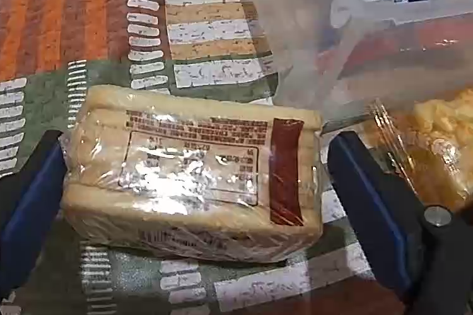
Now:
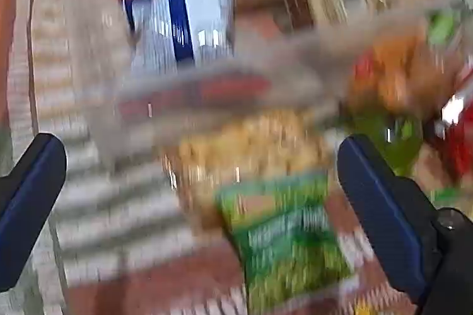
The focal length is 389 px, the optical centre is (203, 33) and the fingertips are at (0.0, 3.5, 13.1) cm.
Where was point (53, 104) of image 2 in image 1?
[195, 38]
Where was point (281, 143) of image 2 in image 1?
out of view
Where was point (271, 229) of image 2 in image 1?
out of view
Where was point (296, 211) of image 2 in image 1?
out of view
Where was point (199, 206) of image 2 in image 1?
[449, 194]
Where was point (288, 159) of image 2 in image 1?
out of view
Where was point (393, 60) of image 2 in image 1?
out of view
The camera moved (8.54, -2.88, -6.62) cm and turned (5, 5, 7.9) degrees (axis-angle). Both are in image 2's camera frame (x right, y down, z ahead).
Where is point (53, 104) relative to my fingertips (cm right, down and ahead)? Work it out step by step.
Match in image 1: (195, 38)
Lens distortion: too large to triangulate
Depth ≈ 25.2 cm
Right of the camera ≈ -10.4 cm
Down from the camera ≈ 4.9 cm
Offset = (right, down, depth) − fingertips = (-10.4, 4.9, 25.2) − (0.0, 3.5, 13.1) = (-10.4, 1.4, 12.1) cm
Between the fingers? no
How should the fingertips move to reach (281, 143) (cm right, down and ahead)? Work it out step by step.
Match in image 1: out of view, so can't triangulate
Depth ≈ 19.3 cm
Right of the camera ≈ 4.0 cm
Down from the camera ≈ 5.7 cm
Offset = (right, down, depth) − fingertips = (4.0, 5.7, 19.3) − (0.0, 3.5, 13.1) = (4.0, 2.2, 6.2) cm
Between the fingers? no
